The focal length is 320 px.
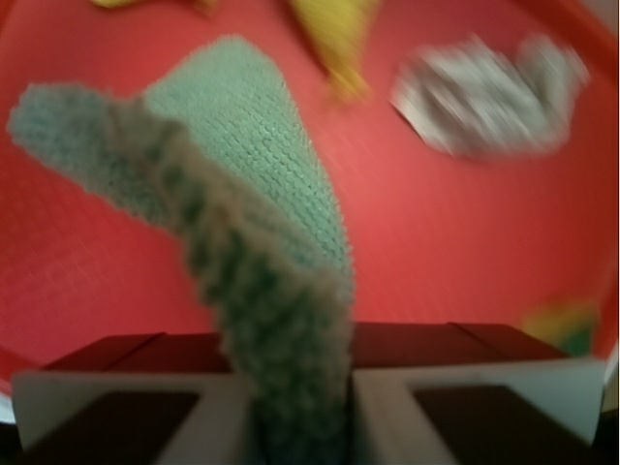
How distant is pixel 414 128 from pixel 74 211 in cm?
19.0

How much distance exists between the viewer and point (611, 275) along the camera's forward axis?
19.9cm

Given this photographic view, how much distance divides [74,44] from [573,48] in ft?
0.957

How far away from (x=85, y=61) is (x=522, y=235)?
26.8 centimetres

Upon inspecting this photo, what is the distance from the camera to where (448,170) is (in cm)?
17.9

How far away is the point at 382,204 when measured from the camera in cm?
17.9

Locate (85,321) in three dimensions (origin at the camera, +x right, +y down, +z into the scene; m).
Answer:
(-0.118, 0.048, 0.175)

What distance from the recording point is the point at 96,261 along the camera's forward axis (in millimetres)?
170

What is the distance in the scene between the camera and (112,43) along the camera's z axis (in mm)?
157

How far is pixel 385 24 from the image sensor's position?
166 millimetres

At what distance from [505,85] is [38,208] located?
26.9 cm

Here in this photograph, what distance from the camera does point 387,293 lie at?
187mm

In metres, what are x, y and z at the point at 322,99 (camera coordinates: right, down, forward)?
(0.015, -0.073, 0.168)

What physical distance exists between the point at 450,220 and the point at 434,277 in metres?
0.035

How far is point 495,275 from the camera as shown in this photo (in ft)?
0.626

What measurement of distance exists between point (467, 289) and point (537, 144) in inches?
3.79

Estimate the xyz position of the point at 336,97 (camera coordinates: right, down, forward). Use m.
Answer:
(0.022, -0.075, 0.169)

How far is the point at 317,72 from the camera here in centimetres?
16.7
